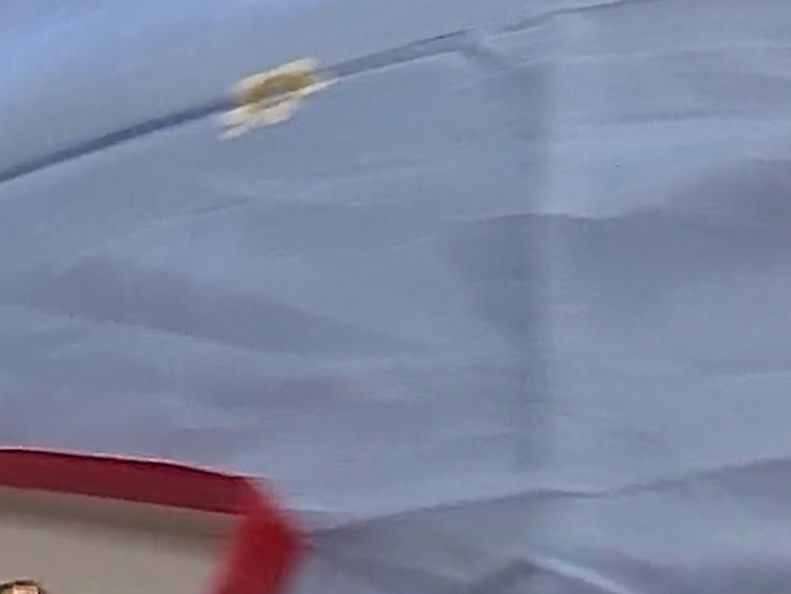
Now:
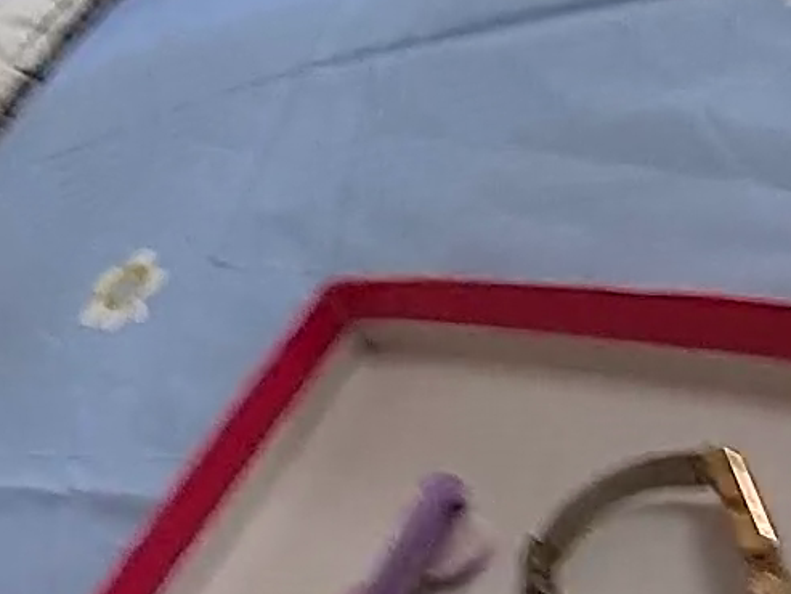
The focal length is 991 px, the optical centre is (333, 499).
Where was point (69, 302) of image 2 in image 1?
out of view
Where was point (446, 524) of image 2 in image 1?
out of view
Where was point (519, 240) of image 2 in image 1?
out of view
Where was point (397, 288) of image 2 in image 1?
out of view
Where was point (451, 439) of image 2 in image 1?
out of view
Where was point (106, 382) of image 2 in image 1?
out of view
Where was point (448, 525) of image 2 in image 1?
out of view
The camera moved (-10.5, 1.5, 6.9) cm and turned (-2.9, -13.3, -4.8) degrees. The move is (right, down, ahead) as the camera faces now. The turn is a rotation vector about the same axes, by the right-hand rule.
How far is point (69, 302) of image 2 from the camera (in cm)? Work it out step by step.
In image 1: out of view, so can't triangulate
Depth by eye ~ 44.5 cm
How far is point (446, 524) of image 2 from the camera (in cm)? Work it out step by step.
In image 1: out of view, so can't triangulate
Depth by eye ~ 24.1 cm
